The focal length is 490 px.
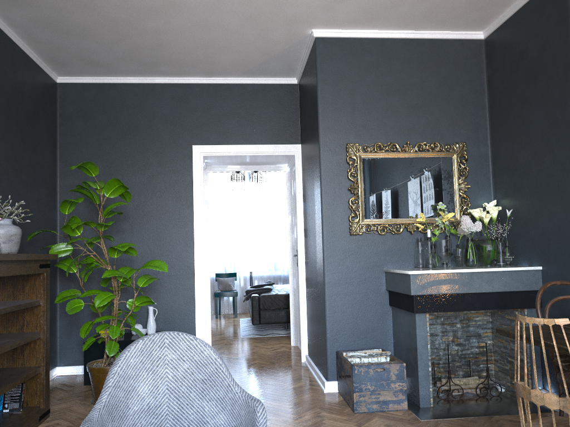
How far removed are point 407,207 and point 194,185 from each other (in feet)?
7.19

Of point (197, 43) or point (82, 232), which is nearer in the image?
point (197, 43)

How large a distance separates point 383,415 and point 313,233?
5.74 ft

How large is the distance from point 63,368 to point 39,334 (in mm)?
1573

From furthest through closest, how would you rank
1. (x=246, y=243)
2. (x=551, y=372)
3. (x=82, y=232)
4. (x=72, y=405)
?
(x=246, y=243) → (x=82, y=232) → (x=72, y=405) → (x=551, y=372)

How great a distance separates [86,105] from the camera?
5078 mm

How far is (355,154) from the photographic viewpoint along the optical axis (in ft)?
13.5

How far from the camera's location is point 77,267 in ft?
13.6

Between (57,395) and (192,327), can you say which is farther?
(192,327)

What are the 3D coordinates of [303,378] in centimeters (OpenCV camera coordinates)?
(16, 141, 443)

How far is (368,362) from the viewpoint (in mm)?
3558

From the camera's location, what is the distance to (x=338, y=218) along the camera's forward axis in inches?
161

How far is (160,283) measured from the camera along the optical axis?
5.03m

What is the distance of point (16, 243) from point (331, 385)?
254 centimetres

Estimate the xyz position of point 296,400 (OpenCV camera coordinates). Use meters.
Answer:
(0.09, 1.37, 3.77)

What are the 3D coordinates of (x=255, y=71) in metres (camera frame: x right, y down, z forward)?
(-0.31, -1.54, 5.06)

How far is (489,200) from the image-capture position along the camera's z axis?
424cm

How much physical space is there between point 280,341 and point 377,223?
113 inches

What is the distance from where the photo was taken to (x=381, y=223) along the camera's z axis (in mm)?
4091

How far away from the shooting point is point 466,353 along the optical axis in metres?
4.08

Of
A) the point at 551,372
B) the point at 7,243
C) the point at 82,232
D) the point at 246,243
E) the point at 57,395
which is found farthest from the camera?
the point at 246,243

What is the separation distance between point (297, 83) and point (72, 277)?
307 centimetres

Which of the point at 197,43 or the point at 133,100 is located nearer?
the point at 197,43
